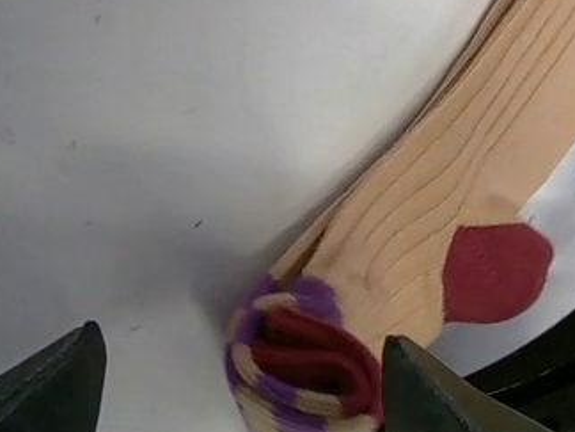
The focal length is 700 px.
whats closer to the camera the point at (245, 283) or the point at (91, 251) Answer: The point at (91, 251)
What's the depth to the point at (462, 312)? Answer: 25.1 centimetres
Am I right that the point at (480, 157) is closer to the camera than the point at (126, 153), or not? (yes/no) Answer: No
